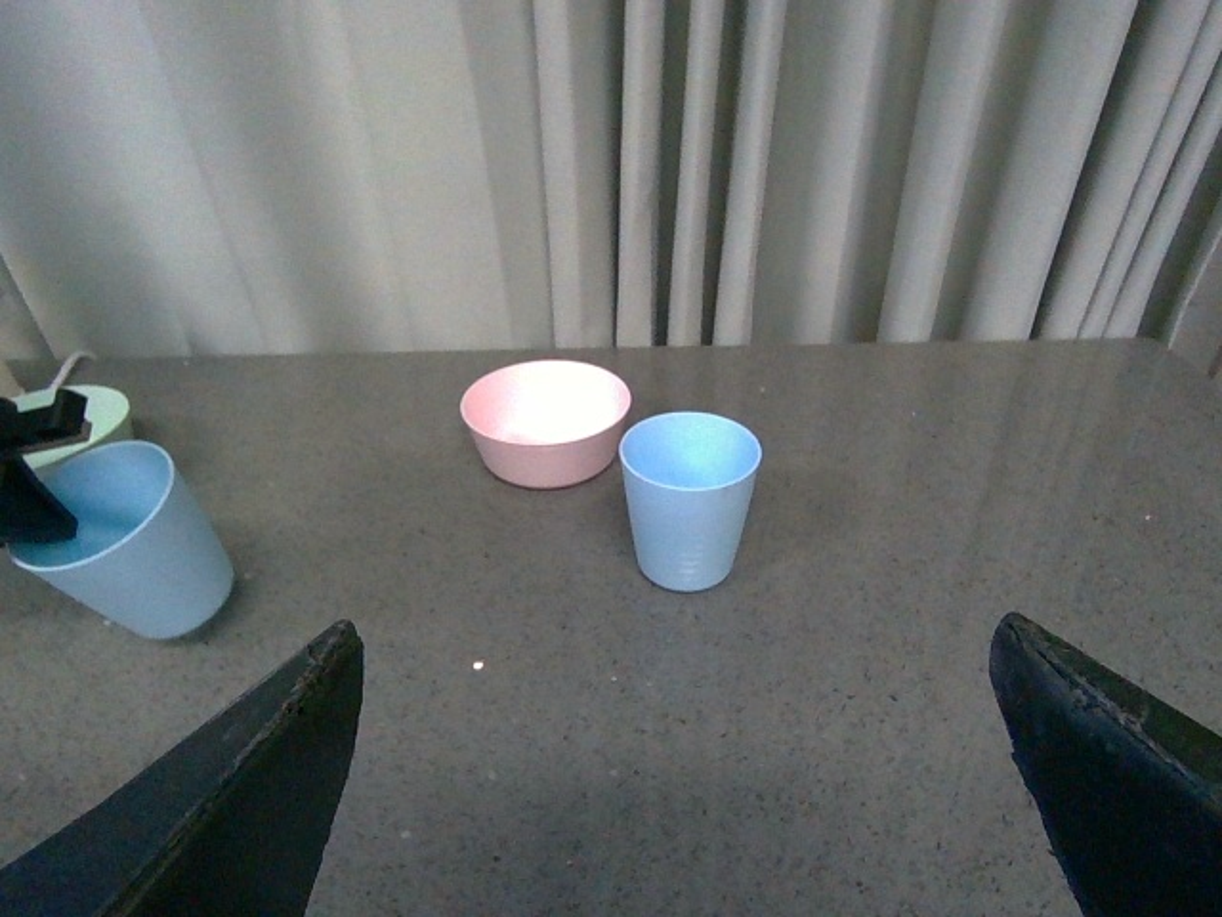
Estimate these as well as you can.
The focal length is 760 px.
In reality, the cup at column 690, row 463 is 6.6 cm wide.
